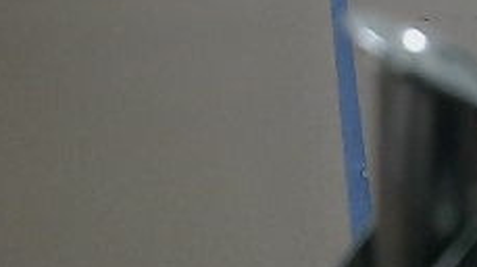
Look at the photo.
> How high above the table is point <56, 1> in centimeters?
It's 0.0 cm up.
